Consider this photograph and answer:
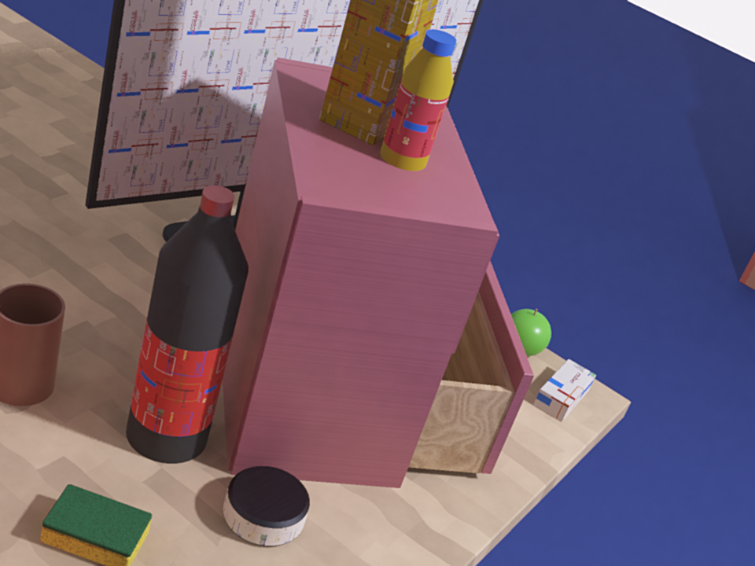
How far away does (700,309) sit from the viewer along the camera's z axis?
3.385m

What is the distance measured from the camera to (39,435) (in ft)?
3.961

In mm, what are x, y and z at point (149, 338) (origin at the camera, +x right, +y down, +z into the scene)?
(-226, 55, 1152)

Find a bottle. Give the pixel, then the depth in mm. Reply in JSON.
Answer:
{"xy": [420, 104], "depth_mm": 1105}

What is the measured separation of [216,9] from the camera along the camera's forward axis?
51.00 inches

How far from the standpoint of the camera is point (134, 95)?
1.304 meters

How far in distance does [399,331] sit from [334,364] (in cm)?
7.4

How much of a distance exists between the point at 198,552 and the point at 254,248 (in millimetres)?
324

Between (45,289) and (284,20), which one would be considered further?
(284,20)

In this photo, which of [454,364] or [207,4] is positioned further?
[454,364]

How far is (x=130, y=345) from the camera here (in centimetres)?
136.1

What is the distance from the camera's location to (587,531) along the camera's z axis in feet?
8.179

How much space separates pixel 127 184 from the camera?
137.5cm

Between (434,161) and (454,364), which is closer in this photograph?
(434,161)

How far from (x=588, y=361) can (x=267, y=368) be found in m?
1.983

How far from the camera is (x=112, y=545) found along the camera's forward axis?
1.081 meters

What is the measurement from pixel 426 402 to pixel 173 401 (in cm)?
26.0

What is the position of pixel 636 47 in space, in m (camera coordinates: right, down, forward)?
(1.135, -1.032, 5.083)
